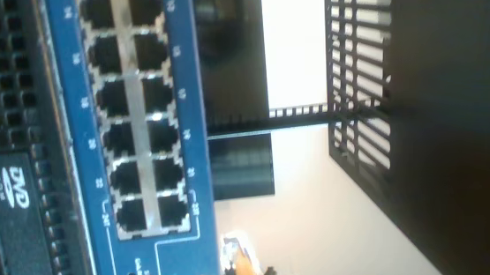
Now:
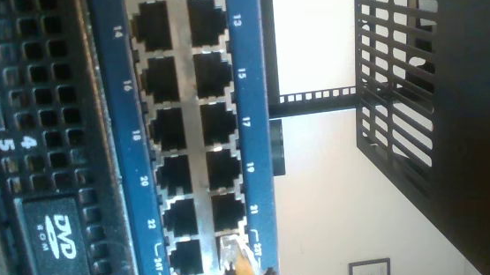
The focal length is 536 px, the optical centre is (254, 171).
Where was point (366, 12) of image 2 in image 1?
[336, 29]
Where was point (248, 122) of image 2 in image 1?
[183, 94]
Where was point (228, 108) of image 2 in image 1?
[165, 82]
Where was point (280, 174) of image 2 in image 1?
[271, 194]
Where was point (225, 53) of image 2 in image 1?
[161, 33]
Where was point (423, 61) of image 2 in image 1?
[381, 70]
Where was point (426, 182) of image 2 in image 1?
[388, 186]
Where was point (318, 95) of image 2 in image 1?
[298, 111]
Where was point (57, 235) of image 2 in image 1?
[13, 186]
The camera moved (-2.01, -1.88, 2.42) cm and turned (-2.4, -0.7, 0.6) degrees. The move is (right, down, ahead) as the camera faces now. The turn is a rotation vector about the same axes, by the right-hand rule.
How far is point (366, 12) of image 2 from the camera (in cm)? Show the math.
Same point in image 1: (336, 29)
Lens distortion: small
Without the rotation = (336, 29) rotated by (2.4, 0.7, -0.6) degrees = (342, 3)
Disparity in x = 342 - 366 = -24 px
Pixels from centre = 342 - 254 = 88 px
Depth = (focal length * move right - pixels from centre * move ahead) / disparity = (536 * (-2.01) - 88 * 2.42) / (-24) = (-1077.36 - 212.96) / (-24) = -1290.32 / (-24) = 53.8 cm
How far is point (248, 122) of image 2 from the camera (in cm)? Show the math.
Same point in image 1: (183, 94)
Lens distortion: small
Without the rotation = (183, 94) rotated by (2.4, 0.7, -0.6) degrees = (188, 72)
Disparity in x = 188 - 248 = -60 px
Pixels from centre = 188 - 254 = -66 px
Depth = (focal length * move right - pixels from centre * move ahead) / disparity = (536 * (-2.01) - (-66) * 2.42) / (-60) = (-1077.36 - (-159.72)) / (-60) = -917.64 / (-60) = 15.3 cm
